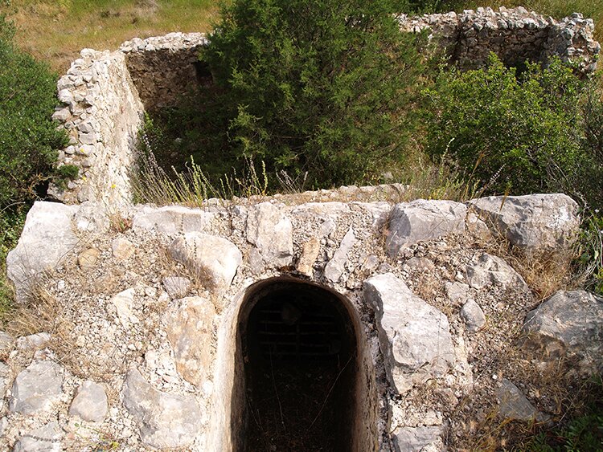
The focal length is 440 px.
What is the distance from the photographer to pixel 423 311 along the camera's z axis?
3740 mm

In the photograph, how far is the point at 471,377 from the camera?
3520 mm

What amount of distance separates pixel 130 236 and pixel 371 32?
5739 mm

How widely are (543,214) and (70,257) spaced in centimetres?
432

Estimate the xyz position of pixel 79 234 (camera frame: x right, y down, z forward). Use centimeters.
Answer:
(-208, 8, 415)

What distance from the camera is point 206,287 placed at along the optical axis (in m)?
3.99

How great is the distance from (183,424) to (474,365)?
233cm

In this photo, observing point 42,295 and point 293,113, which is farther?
point 293,113

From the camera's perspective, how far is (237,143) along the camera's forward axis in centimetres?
842

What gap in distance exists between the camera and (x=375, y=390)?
368 cm

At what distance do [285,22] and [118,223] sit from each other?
14.8 feet

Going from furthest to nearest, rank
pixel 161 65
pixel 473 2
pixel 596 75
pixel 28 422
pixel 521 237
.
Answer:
pixel 473 2, pixel 161 65, pixel 596 75, pixel 521 237, pixel 28 422

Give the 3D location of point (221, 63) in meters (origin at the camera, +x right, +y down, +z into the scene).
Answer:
(-1.46, -2.98, 8.09)

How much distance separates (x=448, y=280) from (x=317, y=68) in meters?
4.62

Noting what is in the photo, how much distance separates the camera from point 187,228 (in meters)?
4.29

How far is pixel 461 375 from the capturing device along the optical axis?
3.53 m

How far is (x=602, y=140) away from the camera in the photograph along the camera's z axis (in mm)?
5383

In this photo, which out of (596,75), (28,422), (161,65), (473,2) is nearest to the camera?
(28,422)

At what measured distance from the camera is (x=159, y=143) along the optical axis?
941cm

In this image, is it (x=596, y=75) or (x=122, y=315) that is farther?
(x=596, y=75)

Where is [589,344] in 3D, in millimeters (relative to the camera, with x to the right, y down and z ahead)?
(2245, 921, 3455)

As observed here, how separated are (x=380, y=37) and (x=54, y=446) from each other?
7426 mm

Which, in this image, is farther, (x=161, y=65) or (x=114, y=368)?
(x=161, y=65)
